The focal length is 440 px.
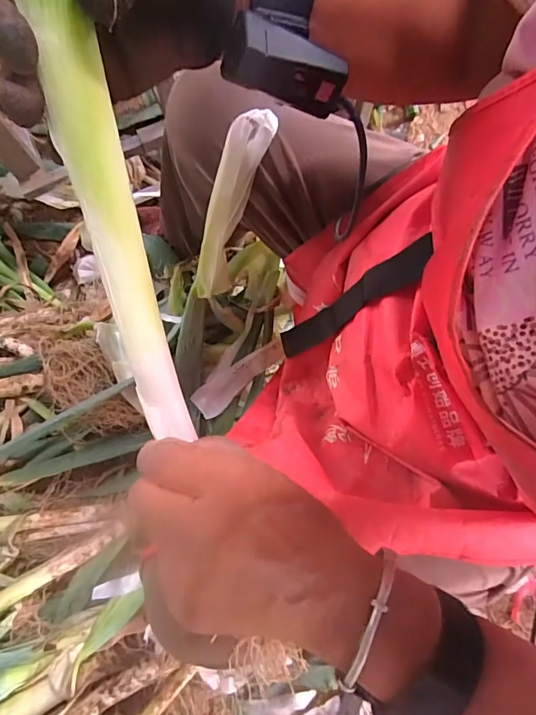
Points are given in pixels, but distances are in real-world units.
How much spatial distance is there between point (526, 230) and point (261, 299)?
0.41 m

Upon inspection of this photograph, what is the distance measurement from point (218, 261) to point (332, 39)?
0.26 meters

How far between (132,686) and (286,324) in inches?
22.31

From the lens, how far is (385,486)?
341 millimetres

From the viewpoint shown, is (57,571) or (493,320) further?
(57,571)

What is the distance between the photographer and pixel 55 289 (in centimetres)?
82.8

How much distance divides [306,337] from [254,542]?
310 millimetres

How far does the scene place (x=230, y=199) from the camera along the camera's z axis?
1.451ft

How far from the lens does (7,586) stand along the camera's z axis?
0.60 metres

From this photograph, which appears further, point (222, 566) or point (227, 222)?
point (227, 222)

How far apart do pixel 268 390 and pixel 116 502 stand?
287 millimetres

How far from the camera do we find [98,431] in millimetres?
644

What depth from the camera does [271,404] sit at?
23.18 inches

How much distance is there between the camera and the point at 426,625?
0.681 ft

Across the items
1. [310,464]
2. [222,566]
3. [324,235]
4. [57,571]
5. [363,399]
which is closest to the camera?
[222,566]

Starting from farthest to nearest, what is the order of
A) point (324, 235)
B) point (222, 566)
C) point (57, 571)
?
point (57, 571)
point (324, 235)
point (222, 566)

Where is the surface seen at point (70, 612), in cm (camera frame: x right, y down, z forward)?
(-28.0, 36.1, 62.2)

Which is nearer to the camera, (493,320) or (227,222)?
(493,320)

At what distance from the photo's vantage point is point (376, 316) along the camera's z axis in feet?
1.20

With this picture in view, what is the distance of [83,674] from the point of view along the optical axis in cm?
60.9

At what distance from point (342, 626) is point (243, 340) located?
44.1 centimetres

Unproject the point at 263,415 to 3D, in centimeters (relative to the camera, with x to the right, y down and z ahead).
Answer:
(-0.5, 7.5, 57.5)

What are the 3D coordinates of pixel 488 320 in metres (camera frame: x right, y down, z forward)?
(0.120, -0.020, 0.238)
